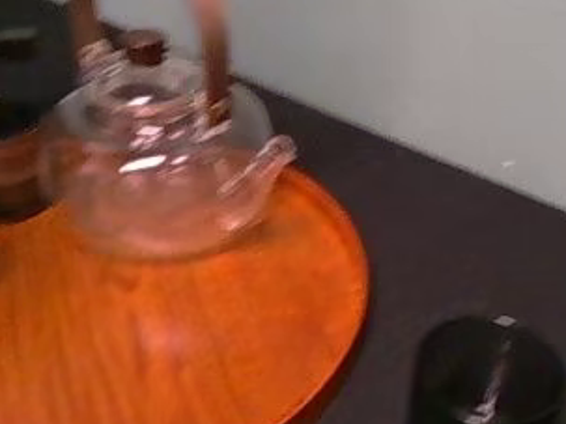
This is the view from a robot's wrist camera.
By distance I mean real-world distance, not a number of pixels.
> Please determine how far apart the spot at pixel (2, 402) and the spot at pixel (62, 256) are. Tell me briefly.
Estimated: 0.118m.
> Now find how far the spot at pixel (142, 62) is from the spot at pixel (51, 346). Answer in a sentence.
It's about 0.167m.
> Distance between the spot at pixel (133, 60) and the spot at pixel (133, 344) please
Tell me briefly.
0.165m
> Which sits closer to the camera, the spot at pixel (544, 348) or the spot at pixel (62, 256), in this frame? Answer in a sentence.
The spot at pixel (544, 348) is closer to the camera.
